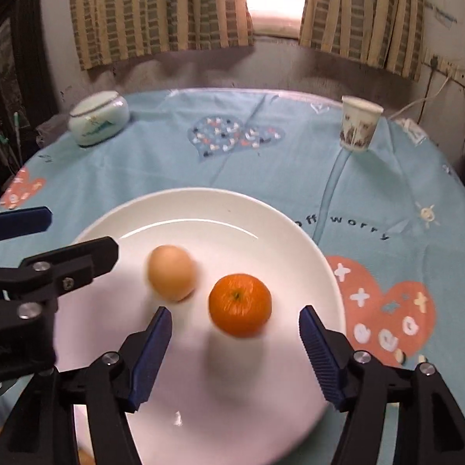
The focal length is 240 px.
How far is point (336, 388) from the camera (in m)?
0.07
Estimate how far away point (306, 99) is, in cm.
45.8
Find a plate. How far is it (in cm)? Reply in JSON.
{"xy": [201, 443], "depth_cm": 12.8}
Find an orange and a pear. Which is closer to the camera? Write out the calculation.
Orange: at (240, 305), depth ≈ 15.6 cm
Pear: at (171, 272), depth ≈ 18.3 cm
Comparison: 15.6 < 18.3
Closer to the camera: orange
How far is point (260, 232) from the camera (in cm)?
22.0
